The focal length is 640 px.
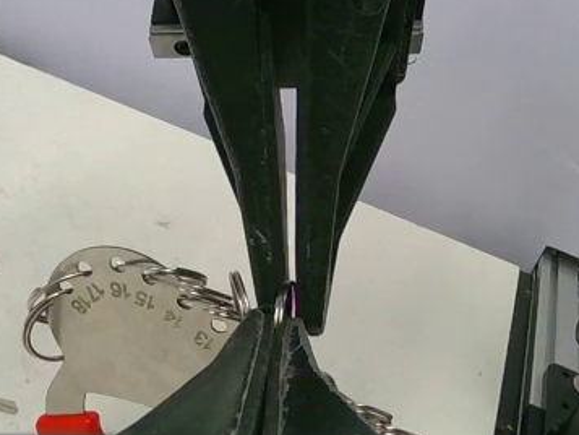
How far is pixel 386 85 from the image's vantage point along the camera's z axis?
0.18m

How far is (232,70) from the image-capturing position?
137mm

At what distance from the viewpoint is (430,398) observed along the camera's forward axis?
1.517 feet

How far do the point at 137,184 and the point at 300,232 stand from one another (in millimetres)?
495

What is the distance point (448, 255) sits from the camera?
2.100 ft

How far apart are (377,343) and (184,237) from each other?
0.19 meters

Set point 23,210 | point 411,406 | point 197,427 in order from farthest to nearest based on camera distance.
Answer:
point 23,210
point 411,406
point 197,427

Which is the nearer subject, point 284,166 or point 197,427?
point 197,427

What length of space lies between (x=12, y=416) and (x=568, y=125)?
554 mm

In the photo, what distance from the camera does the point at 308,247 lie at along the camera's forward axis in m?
0.14

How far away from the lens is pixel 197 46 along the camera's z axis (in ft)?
0.45

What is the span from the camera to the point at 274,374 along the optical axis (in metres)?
0.10

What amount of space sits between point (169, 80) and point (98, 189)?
23.4 centimetres

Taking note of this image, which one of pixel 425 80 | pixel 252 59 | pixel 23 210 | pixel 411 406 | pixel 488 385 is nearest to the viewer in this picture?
pixel 252 59

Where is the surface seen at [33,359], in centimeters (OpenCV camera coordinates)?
(-16.5, 9.2, 40.7)

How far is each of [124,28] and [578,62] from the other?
50.4cm

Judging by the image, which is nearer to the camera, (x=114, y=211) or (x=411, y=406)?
(x=411, y=406)

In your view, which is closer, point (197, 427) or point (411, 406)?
point (197, 427)

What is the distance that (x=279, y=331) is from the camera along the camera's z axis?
5.05 inches

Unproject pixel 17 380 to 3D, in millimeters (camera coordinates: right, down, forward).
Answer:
(-169, 101, 390)

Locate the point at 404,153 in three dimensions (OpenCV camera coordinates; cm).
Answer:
(12.7, -7.0, 70.8)

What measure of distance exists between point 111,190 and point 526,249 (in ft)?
1.46

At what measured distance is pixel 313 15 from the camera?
132mm
